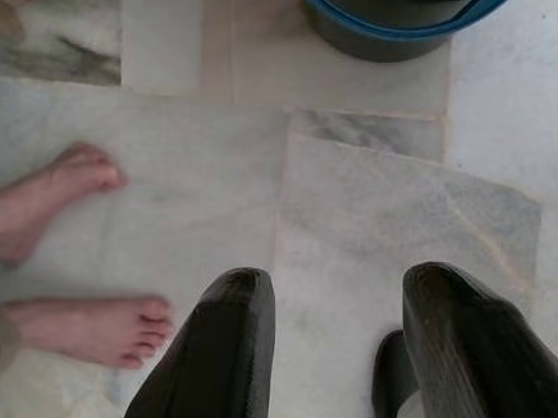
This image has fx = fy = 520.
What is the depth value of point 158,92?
68.5cm.
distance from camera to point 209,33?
67.8cm.
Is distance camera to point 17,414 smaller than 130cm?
Yes.
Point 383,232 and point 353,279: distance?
6.8cm.
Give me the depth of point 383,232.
63.3cm.
